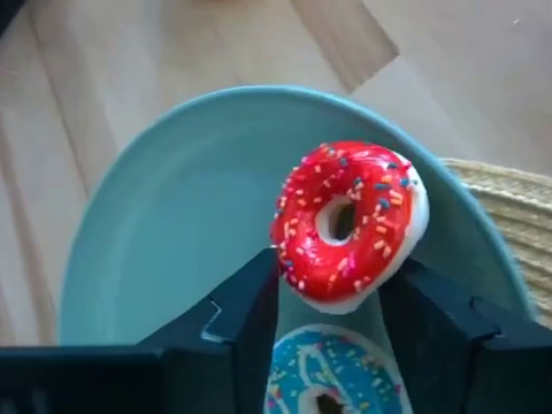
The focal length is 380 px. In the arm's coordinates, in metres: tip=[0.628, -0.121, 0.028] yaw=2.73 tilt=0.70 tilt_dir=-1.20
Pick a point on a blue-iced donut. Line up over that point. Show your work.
Blue-iced donut: at (319, 374)
Going straight down, the gripper lands at: (335, 269)
Gap right in the picture ≈ -0.004 m
Gap up in the picture ≈ -0.029 m
Picture right, in the arm's axes = (cos(yaw), sin(yaw)) = (cos(2.73), sin(2.73)) = (-0.916, 0.400)
Picture up, in the arm's axes = (-sin(yaw), cos(yaw)) = (-0.400, -0.916)
Move = gap right × picture right + gap up × picture up = -0.004 × (-0.916, 0.400) + (-0.029) × (-0.400, -0.916) = (0.015, 0.025) m
Target = tip + move = (0.628, -0.121) + (0.015, 0.025) = (0.643, -0.096) m
Length of the move = √(0.015² + 0.025²) = 0.029 m
Lined up to begin with (within 0.02 m)? 0.029 ≥ 0.02, so no
